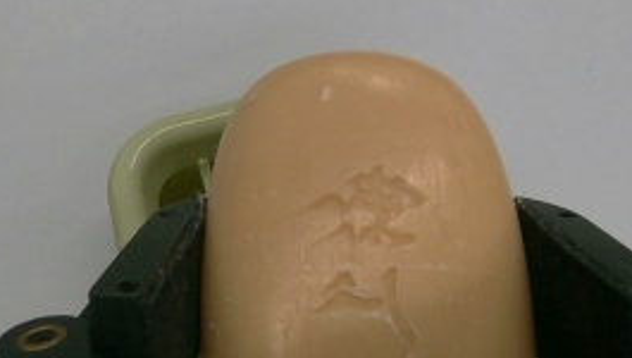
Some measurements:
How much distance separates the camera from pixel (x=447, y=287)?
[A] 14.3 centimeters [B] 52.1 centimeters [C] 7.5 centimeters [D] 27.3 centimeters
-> C
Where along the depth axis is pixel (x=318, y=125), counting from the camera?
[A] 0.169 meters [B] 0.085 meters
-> B
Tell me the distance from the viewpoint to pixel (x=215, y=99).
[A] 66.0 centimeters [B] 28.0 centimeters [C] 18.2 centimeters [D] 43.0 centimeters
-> C
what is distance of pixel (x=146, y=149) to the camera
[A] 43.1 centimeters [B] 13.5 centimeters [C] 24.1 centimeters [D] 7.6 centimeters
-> B
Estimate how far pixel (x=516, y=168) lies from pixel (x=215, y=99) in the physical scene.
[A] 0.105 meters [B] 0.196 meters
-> A
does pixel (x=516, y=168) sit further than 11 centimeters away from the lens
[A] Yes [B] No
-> A
